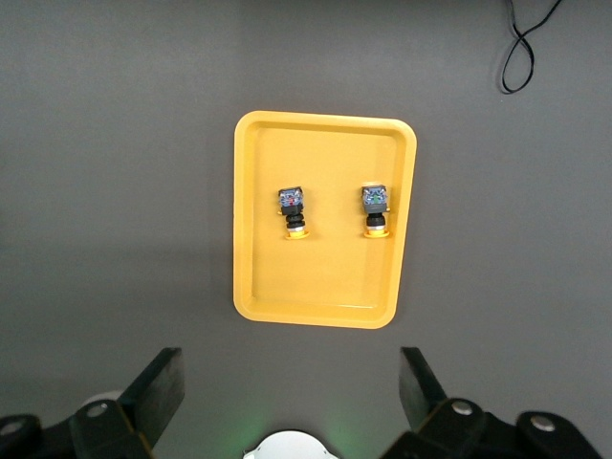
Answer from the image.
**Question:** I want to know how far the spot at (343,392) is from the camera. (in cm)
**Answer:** Roughly 67.4cm.

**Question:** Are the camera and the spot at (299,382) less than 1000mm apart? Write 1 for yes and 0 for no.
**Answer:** 1

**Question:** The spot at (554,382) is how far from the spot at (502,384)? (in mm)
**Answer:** Roughly 90mm.

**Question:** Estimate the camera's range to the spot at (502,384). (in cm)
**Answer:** Roughly 65.7cm.

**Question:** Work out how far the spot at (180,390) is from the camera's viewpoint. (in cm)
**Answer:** Roughly 14.9cm.

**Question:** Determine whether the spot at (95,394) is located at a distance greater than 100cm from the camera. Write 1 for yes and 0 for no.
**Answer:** 0

